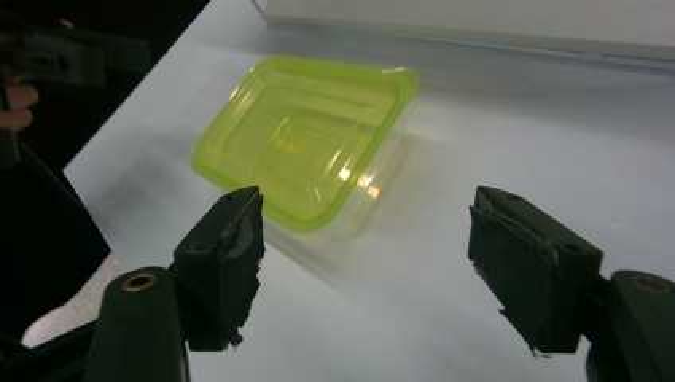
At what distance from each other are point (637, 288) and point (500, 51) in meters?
0.214

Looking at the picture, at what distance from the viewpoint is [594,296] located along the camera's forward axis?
66 millimetres

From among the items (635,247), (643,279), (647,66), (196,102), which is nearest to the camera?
(643,279)

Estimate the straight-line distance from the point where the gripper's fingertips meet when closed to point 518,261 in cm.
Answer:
4.8

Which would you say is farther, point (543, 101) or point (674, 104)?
point (543, 101)

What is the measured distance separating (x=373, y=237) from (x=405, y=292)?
3.9 centimetres

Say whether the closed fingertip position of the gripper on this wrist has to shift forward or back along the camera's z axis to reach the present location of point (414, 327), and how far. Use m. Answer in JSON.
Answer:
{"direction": "forward", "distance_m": 0.068}

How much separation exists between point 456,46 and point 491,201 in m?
0.201

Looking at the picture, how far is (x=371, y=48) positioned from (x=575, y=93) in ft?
0.532

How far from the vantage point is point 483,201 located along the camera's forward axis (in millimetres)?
98

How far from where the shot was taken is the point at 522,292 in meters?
0.077

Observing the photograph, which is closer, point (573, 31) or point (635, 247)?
point (635, 247)

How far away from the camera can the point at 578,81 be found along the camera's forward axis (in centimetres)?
20.0

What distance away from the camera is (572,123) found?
0.191 m

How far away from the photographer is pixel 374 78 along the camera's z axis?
8.27 inches

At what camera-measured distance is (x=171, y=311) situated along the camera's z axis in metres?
0.060

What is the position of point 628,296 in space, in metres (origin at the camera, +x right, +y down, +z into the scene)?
(0.051, 0.019, 0.060)

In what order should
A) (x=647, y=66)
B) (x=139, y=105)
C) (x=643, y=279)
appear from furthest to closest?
(x=139, y=105)
(x=647, y=66)
(x=643, y=279)

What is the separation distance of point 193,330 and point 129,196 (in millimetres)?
357

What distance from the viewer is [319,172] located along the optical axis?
0.258 metres

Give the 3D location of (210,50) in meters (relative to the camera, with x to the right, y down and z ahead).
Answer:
(-0.163, -0.182, 0.447)

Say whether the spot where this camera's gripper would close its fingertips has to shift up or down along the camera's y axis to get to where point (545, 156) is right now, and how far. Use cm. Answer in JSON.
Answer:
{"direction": "up", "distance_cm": 2.5}

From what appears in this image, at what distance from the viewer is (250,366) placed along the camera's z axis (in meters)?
0.214

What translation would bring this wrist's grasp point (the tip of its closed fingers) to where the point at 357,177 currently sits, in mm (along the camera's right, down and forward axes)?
(2, -13, 72)

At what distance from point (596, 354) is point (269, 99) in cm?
25.0

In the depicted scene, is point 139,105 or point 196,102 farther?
point 139,105

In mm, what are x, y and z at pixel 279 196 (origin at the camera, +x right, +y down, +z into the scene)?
(-44, 5, 266)
